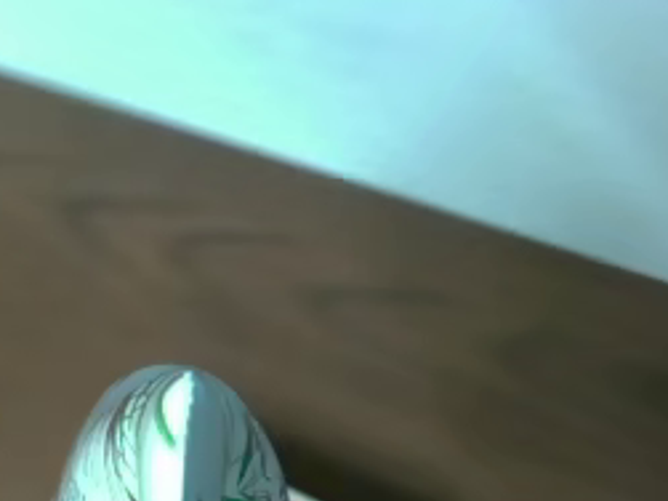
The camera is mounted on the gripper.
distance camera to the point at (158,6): 57.5 centimeters
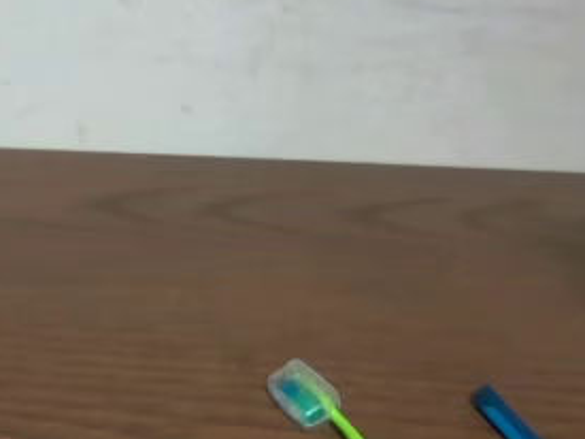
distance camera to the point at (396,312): 43.9 centimeters
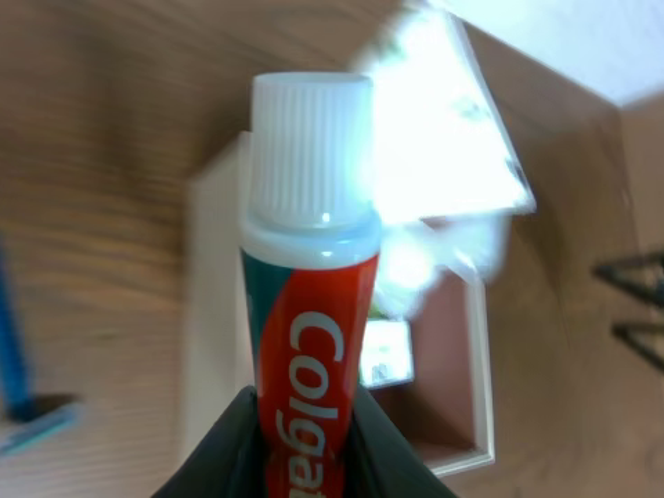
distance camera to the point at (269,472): 7.7 centimeters
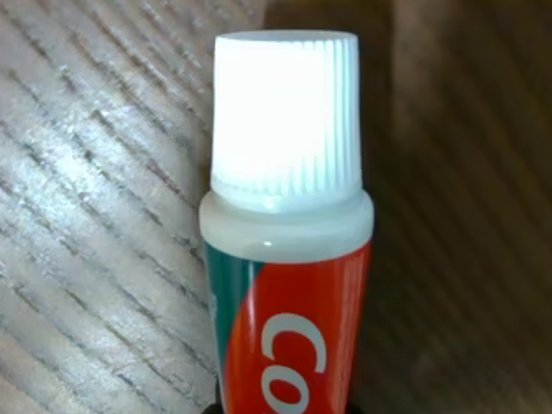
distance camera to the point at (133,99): 7.6 centimeters
